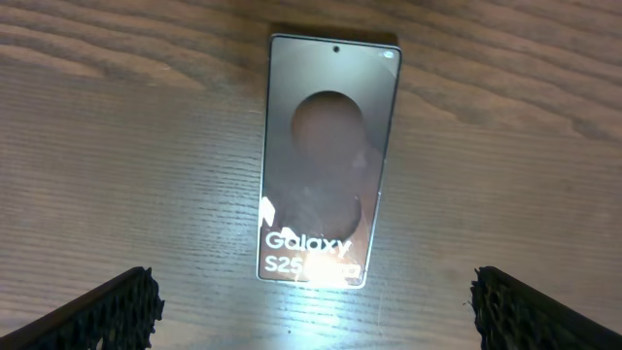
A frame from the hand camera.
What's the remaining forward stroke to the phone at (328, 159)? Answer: Approx. 11.7 cm.
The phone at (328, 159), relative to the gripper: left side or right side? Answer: Should be right.
